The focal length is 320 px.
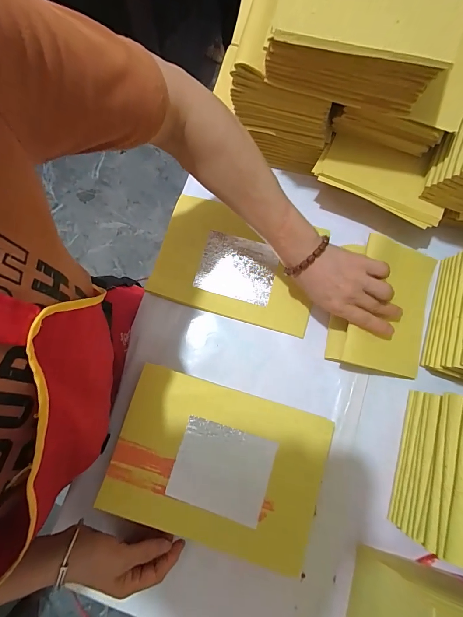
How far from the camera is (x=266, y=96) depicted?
1.232ft

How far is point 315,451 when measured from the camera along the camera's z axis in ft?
1.175

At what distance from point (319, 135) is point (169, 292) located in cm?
28.3

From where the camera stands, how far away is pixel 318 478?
35.3 cm

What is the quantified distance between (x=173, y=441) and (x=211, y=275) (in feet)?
0.721

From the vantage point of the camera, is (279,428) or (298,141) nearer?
(279,428)

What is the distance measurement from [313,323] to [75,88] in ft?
1.181

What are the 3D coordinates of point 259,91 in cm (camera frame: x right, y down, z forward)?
(3.2, -24.9, 37.1)

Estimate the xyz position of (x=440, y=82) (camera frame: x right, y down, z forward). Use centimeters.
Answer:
(19.5, -21.2, 30.3)

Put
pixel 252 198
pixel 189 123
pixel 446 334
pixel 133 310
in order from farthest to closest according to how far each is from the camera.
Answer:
pixel 133 310, pixel 446 334, pixel 252 198, pixel 189 123

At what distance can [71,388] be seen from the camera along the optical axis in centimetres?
23.1

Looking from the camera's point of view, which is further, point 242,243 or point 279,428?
point 242,243

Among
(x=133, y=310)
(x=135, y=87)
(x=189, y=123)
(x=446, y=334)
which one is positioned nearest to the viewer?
(x=135, y=87)

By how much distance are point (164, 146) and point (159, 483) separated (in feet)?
1.132

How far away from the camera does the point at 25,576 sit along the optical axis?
11.76 inches

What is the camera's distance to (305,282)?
14.96 inches

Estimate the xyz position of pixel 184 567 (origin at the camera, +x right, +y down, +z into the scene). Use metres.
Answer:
(-0.059, 0.323, 0.404)

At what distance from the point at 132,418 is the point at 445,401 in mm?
358

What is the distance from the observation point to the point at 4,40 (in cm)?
15.5

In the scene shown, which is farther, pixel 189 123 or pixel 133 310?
pixel 133 310

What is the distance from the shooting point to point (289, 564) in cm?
32.4

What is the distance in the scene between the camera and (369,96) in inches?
13.26

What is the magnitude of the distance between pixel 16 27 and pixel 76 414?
0.233 metres
